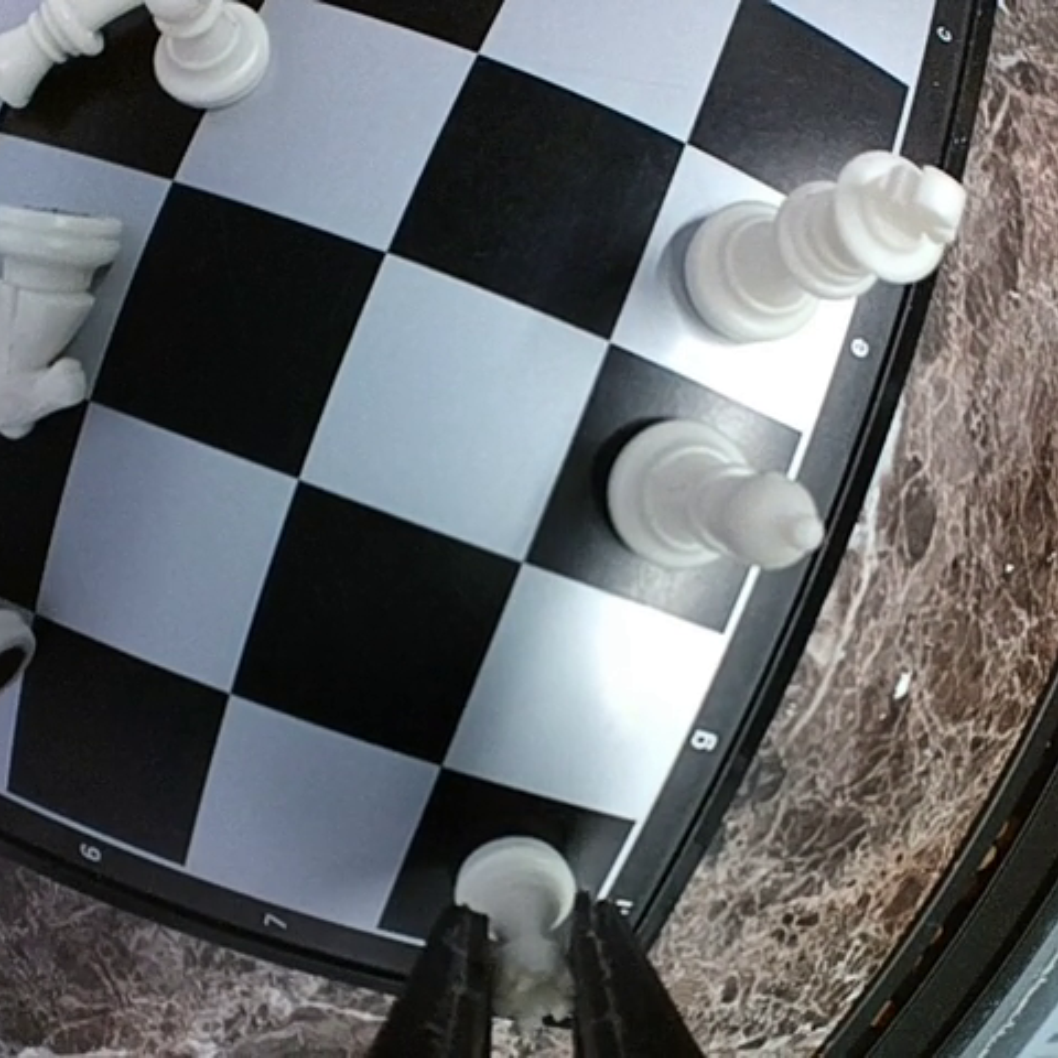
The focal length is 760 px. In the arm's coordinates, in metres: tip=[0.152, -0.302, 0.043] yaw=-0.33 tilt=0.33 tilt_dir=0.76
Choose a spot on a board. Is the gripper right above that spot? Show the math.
Board: pixel (353, 638)
Going straight down, the gripper lands at: (522, 895)
Offset right in the picture: about -0.021 m
Offset up in the picture: about 0.039 m
Picture right, in the arm's axes = (cos(yaw), sin(yaw)) = (cos(-0.33), sin(-0.33)) = (0.946, -0.324)
Picture up, in the arm's axes = (-sin(yaw), cos(yaw)) = (0.324, 0.946)
Move = offset right * picture right + offset up * picture up = -0.021 * (0.946, -0.324) + 0.039 * (0.324, 0.946) = (-0.007, 0.044) m
Target = tip + move = (0.152, -0.302) + (-0.007, 0.044) = (0.145, -0.258) m
Distance to move = sqrt((-0.007)^2 + 0.044^2) = 0.045 m
Lined up (within 0.02 m)? 0.045 >= 0.02, so no
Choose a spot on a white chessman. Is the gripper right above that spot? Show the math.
White chessman: pixel (761, 263)
Going straight down, the gripper lands at: (522, 895)
Offset right in the picture: about 0.030 m
Offset up in the picture: about 0.086 m
Picture right, in the arm's axes = (cos(yaw), sin(yaw)) = (cos(-0.33), sin(-0.33)) = (0.946, -0.324)
Picture up, in the arm's axes = (-sin(yaw), cos(yaw)) = (0.324, 0.946)
Move = offset right * picture right + offset up * picture up = 0.030 * (0.946, -0.324) + 0.086 * (0.324, 0.946) = (0.056, 0.072) m
Target = tip + move = (0.152, -0.302) + (0.056, 0.072) = (0.208, -0.230) m
Distance to move = sqrt(0.056^2 + 0.072^2) = 0.091 m
Lined up (within 0.02 m)? 0.091 >= 0.02, so no
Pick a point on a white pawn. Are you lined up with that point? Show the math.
White pawn: pixel (688, 501)
Going straight down, the gripper lands at: (522, 895)
Offset right in the picture: about 0.019 m
Offset up in the picture: about 0.057 m
Picture right, in the arm's axes = (cos(yaw), sin(yaw)) = (cos(-0.33), sin(-0.33)) = (0.946, -0.324)
Picture up, in the arm's axes = (-sin(yaw), cos(yaw)) = (0.324, 0.946)
Move = offset right * picture right + offset up * picture up = 0.019 * (0.946, -0.324) + 0.057 * (0.324, 0.946) = (0.036, 0.048) m
Target = tip + move = (0.152, -0.302) + (0.036, 0.048) = (0.188, -0.254) m
Distance to move = sqrt(0.036^2 + 0.048^2) = 0.060 m
Lined up (within 0.02 m)? 0.060 >= 0.02, so no
